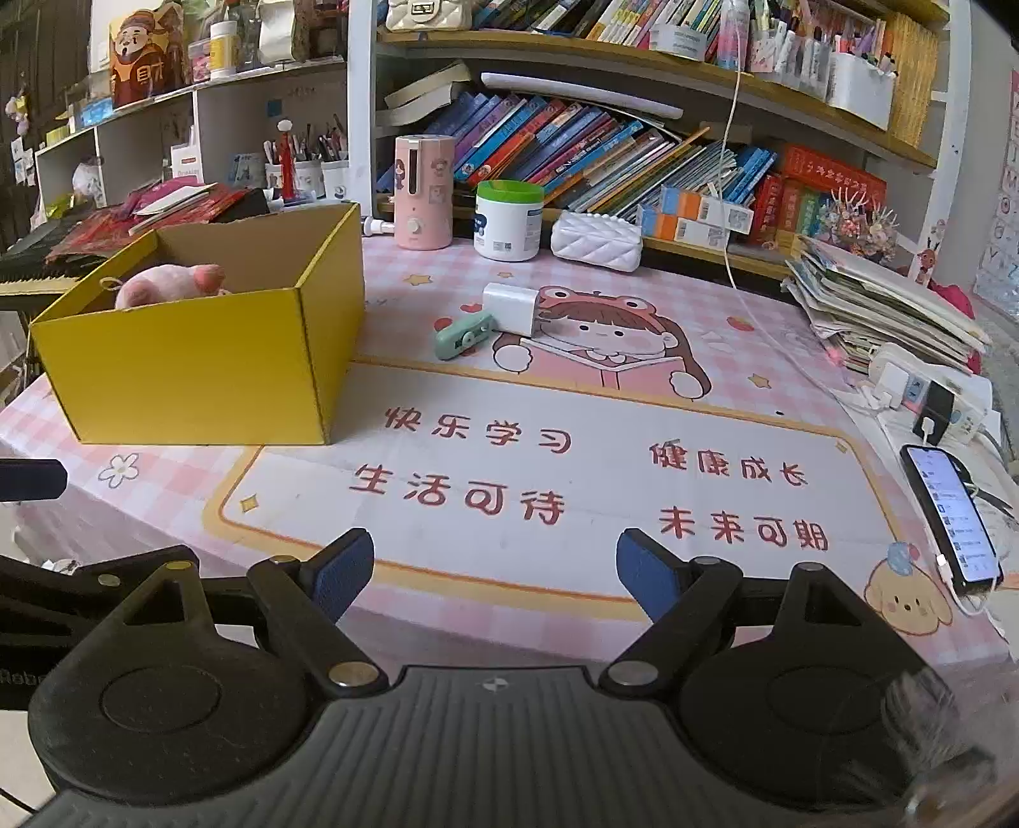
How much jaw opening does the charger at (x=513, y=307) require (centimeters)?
5.2
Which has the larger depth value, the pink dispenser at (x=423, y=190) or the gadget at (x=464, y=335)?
pink dispenser
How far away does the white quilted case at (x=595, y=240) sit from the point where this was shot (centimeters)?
60.7
